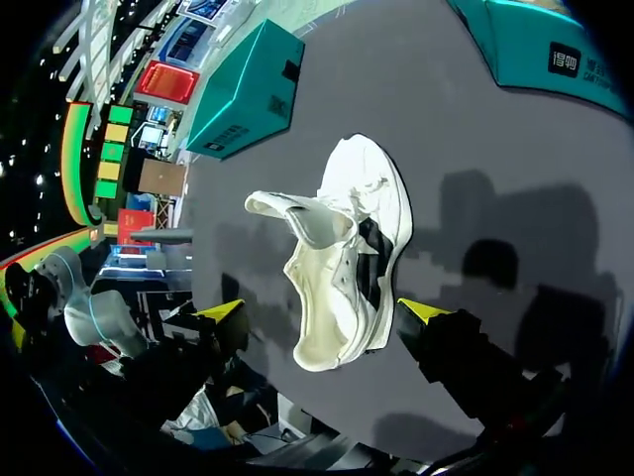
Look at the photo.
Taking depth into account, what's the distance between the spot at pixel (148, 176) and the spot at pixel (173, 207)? 112.7cm
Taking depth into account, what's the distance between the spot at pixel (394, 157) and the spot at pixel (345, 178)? 8.4cm
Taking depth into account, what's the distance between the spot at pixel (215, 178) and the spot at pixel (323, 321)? 64.9cm
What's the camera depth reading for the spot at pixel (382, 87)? 27.1cm
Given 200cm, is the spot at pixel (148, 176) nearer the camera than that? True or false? False
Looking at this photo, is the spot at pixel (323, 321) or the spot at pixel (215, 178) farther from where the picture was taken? The spot at pixel (215, 178)
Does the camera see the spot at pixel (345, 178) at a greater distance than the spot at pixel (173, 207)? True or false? False
